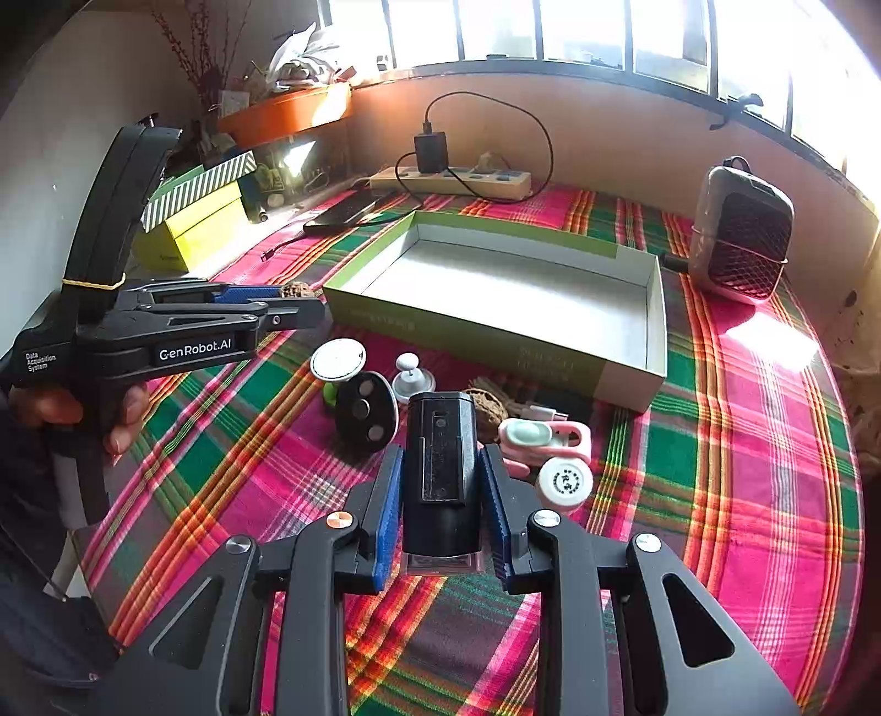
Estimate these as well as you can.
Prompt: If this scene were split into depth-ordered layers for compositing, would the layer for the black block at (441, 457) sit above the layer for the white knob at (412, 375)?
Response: yes

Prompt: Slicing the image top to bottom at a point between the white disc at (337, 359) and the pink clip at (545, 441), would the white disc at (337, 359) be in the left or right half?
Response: left

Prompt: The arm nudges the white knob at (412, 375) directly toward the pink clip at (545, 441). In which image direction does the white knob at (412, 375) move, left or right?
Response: right

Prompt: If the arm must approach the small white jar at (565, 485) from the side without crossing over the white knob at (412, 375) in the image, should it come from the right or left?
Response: right

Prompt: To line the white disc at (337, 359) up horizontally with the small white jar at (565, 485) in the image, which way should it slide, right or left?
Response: right

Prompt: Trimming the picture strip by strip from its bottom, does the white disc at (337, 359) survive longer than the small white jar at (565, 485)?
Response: yes

